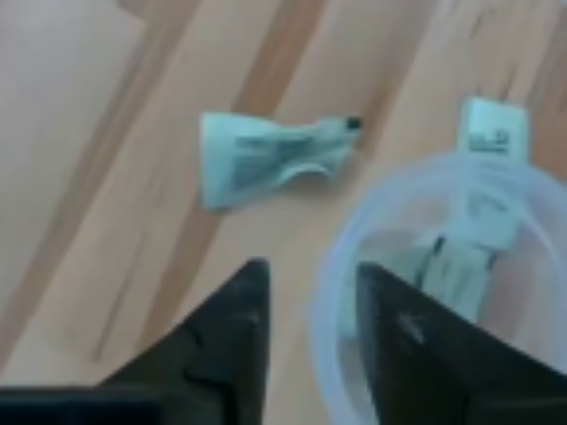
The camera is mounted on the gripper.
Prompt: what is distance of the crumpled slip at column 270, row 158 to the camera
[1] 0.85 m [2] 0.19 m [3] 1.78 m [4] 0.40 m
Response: 2

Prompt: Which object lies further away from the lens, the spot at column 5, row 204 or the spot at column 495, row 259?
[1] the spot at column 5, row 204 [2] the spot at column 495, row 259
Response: 2

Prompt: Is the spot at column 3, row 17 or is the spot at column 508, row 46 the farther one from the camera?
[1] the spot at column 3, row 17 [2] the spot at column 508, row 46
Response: 2

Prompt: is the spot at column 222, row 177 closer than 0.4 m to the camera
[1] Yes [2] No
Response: 1

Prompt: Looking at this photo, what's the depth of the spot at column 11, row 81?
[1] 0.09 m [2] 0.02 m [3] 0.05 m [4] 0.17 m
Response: 4

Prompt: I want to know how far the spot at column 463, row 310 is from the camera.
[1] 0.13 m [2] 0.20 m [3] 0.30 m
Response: 2

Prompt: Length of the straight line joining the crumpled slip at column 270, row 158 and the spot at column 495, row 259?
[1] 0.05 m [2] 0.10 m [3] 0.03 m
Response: 2

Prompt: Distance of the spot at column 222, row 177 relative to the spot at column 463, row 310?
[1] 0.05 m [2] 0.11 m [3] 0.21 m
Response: 2

